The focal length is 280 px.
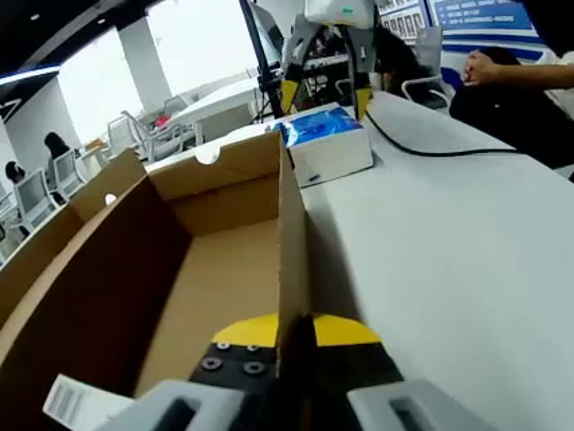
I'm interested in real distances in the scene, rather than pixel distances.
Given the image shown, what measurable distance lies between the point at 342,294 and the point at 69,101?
5179 millimetres

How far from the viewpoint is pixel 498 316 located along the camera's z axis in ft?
0.449

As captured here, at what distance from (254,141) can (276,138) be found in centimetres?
2.2

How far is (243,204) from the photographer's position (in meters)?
0.298

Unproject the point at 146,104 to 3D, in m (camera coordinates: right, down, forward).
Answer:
(-2.073, -1.601, 3.561)

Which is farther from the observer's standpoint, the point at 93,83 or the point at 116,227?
the point at 93,83

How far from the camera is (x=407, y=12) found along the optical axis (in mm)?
3017

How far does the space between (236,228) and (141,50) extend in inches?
166.18

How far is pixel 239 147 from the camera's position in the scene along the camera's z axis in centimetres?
26.2

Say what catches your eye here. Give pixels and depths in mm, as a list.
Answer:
- table (484, 255): 181 mm
- box (183, 269): 263 mm
- tissue pack (323, 129): 341 mm

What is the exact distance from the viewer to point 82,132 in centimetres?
364.5

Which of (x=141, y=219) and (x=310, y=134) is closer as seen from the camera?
(x=141, y=219)

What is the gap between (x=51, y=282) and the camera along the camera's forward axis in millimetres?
133

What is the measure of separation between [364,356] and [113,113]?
15.530 feet

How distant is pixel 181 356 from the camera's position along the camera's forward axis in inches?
6.77

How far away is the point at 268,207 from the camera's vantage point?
0.300 meters

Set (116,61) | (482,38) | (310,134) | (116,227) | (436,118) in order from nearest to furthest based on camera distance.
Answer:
(116,227) → (310,134) → (436,118) → (482,38) → (116,61)

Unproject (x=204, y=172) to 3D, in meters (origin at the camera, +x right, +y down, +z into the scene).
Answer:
(-0.083, -0.043, 0.276)
